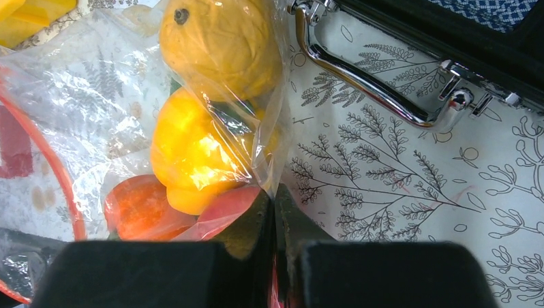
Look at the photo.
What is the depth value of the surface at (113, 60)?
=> Approximately 9.4 in
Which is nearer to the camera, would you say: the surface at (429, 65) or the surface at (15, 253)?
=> The surface at (429, 65)
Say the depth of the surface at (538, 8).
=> Approximately 4.7 in
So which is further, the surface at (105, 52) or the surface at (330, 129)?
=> The surface at (105, 52)
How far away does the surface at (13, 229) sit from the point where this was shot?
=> Approximately 19.3 in
